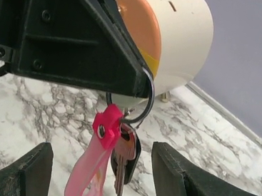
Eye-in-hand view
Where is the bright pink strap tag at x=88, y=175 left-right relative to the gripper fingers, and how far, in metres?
0.01 m to the left
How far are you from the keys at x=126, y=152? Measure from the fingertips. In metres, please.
0.02 m
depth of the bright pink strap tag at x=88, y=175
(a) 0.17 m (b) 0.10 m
a
